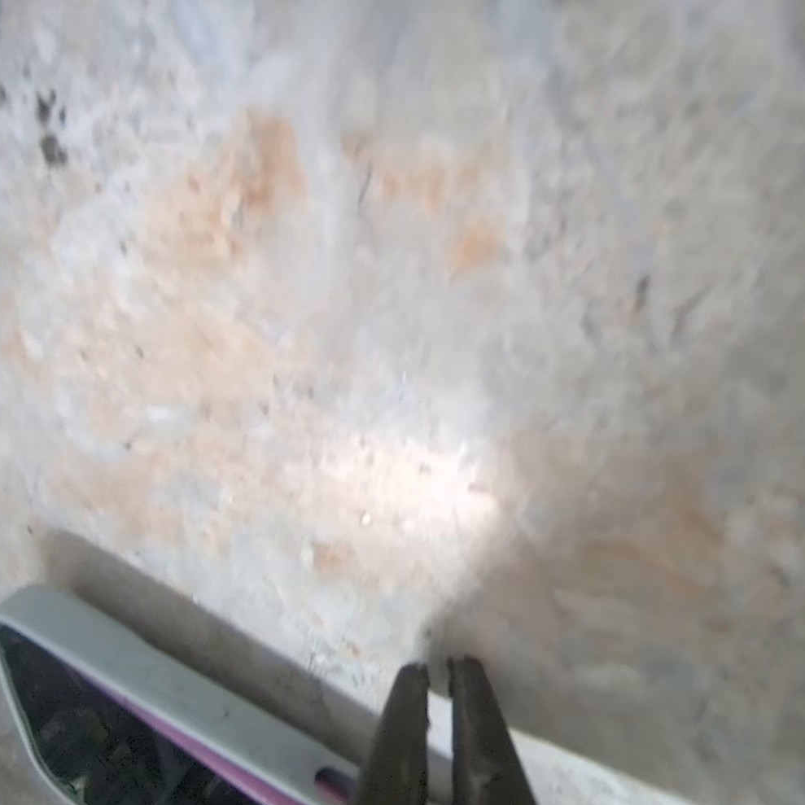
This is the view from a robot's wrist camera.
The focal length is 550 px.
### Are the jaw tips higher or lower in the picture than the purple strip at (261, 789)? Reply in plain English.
In the picture, the jaw tips appear higher than the purple strip at (261, 789).

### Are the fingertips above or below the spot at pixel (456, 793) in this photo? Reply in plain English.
In the photo, the fingertips are above the spot at pixel (456, 793).

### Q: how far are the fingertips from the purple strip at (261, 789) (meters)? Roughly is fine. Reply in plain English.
The gap between the jaw tips and the purple strip at (261, 789) is about 0.04 meters.

